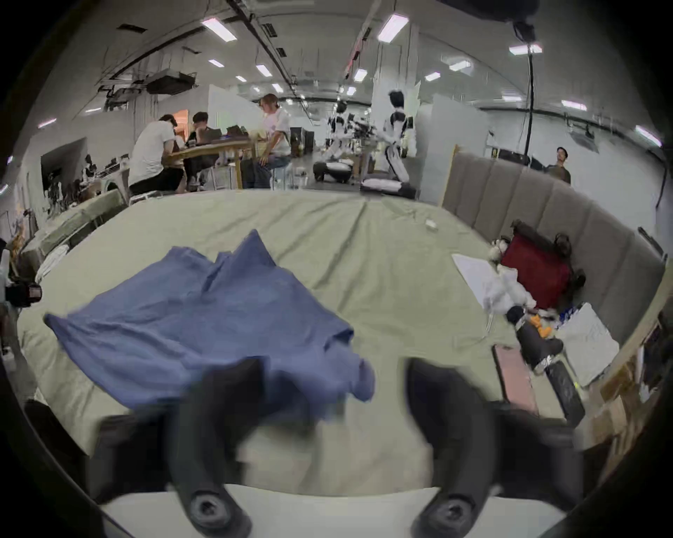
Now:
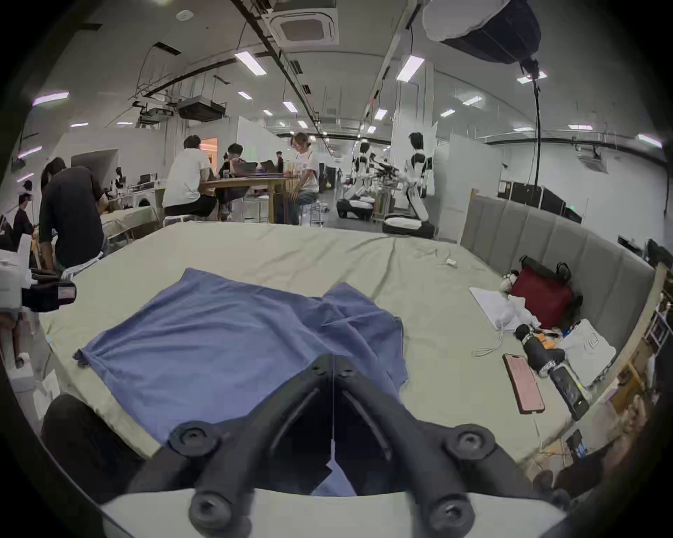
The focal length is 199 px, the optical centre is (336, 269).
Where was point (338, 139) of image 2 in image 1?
[316, 102]
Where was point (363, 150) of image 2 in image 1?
[340, 111]
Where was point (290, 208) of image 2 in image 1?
[260, 173]
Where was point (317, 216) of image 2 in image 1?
[293, 181]
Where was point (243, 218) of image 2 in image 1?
[216, 188]
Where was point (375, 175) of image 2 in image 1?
[353, 135]
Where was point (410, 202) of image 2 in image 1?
[390, 163]
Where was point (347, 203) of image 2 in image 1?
[323, 165]
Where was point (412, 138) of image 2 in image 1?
[391, 96]
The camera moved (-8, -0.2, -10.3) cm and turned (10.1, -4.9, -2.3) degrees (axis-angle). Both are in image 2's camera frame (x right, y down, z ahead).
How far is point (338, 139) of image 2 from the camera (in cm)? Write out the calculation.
Same point in image 1: (316, 102)
Lens distortion: too large to triangulate
Depth by eye ≈ 714.7 cm
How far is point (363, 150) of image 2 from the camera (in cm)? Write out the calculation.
Same point in image 1: (340, 111)
Lens distortion: too large to triangulate
Depth by eye ≈ 335.2 cm
